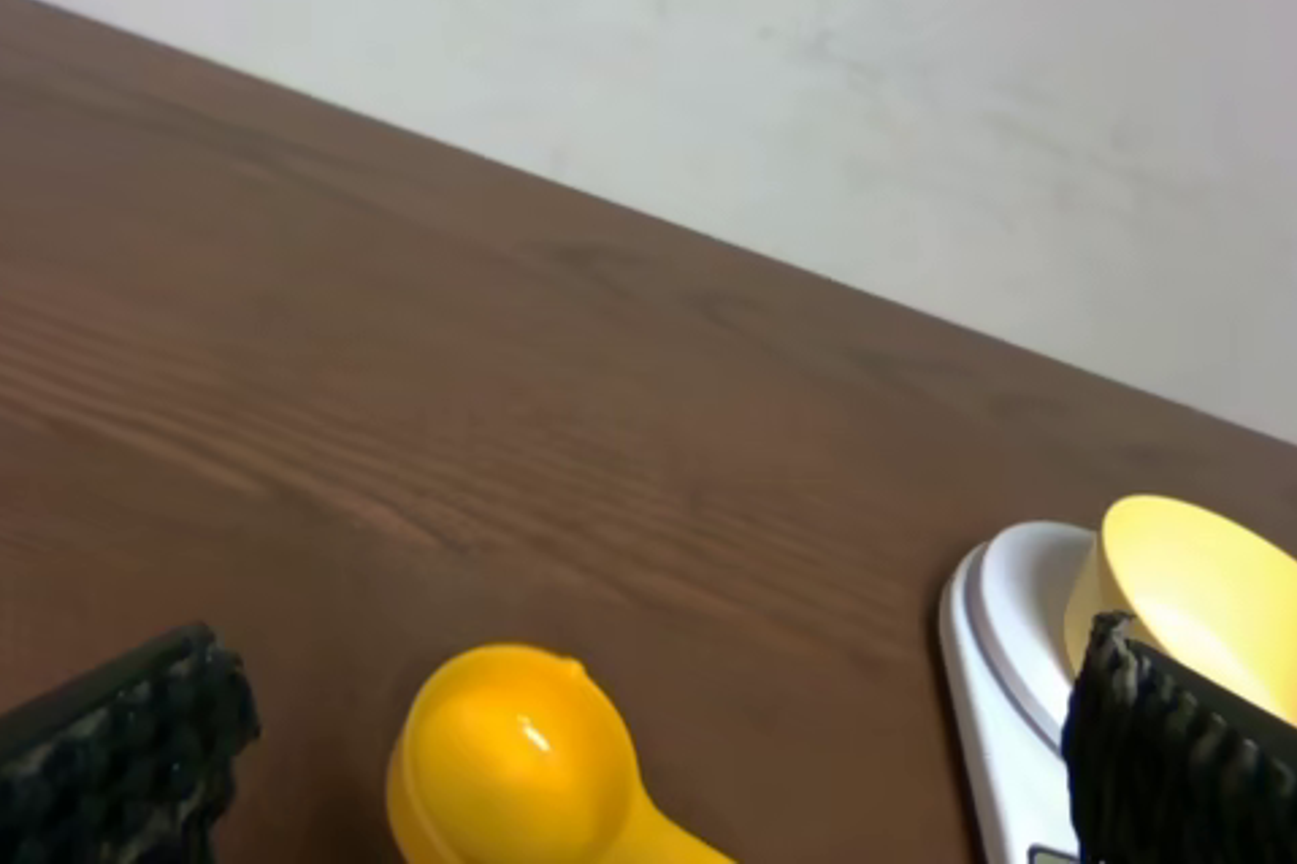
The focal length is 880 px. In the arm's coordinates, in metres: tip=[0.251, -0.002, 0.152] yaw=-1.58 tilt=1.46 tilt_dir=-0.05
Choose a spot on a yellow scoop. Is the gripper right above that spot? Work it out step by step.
Yellow scoop: at (537, 757)
Where the gripper would land: below the picture
Error right in the picture ≈ 0.013 m
Error up in the picture ≈ 0.086 m
Picture right, in the arm's axes = (cos(yaw), sin(yaw)) = (cos(-1.58), sin(-1.58)) = (-0.009, -1.000)
Picture up, in the arm's axes = (-sin(yaw), cos(yaw)) = (1.000, -0.009)
Move = error right · picture right + error up · picture up = 0.013 · (-0.009, -1.000) + 0.086 · (1.000, -0.009) = (0.086, -0.014) m
Goal = tip + move = (0.251, -0.002) + (0.086, -0.014) = (0.337, -0.016) m
Length of the move = √(0.086² + (-0.014)²) = 0.087 m
Lined up (within 0.02 m)? 0.087 ≥ 0.02, so no
